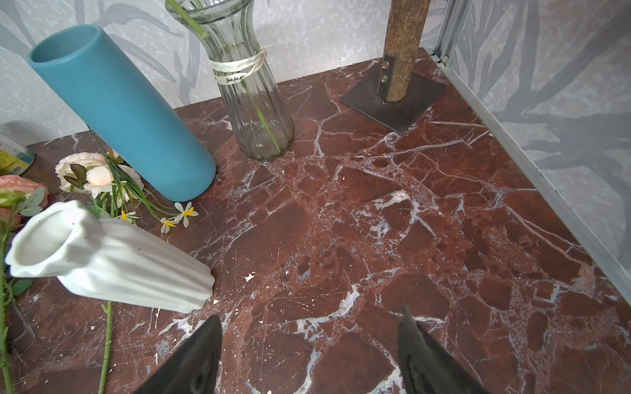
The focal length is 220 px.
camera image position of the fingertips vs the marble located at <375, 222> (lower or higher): Lower
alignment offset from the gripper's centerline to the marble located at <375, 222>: Right 93 millimetres, down 81 millimetres
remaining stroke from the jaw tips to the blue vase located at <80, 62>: 172 millimetres
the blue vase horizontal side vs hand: Left
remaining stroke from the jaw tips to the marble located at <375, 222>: 206 millimetres
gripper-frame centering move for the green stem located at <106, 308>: Left 277 millimetres, down 172 millimetres
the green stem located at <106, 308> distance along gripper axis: 143 millimetres
